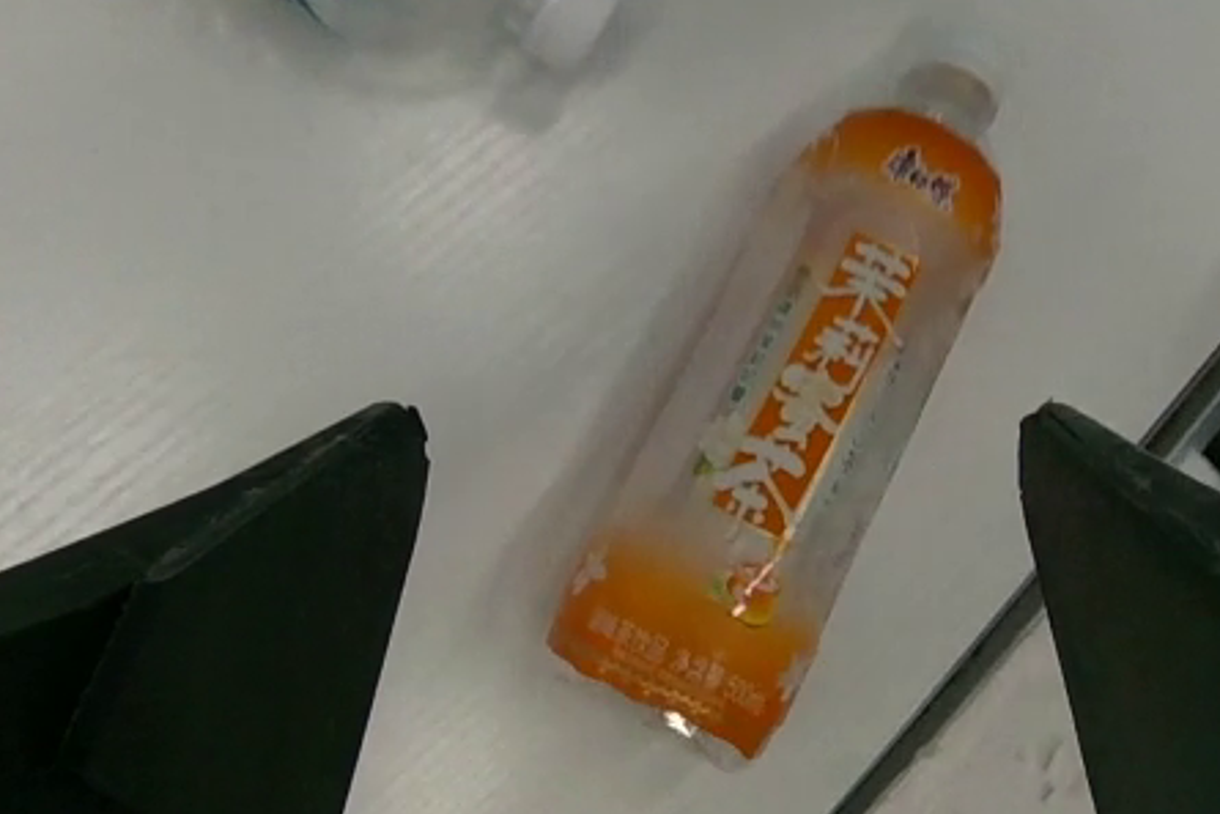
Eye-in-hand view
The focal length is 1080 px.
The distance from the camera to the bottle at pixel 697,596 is 24.9 centimeters.
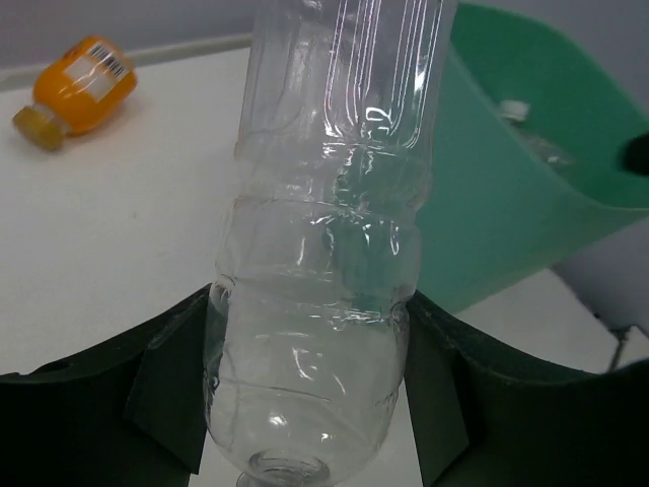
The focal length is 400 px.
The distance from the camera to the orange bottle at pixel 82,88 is 37.9 centimeters.
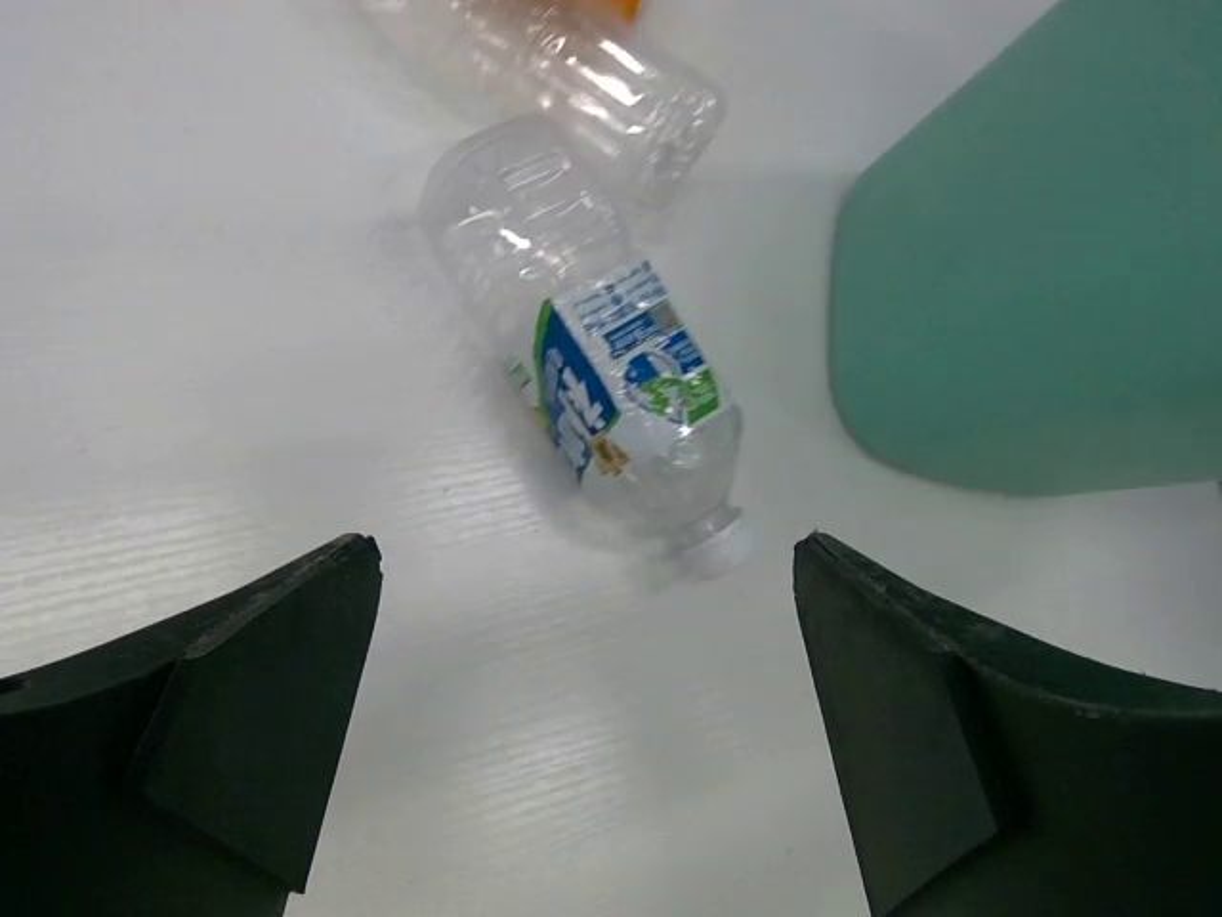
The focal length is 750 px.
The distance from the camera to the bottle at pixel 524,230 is 27.9 centimeters.
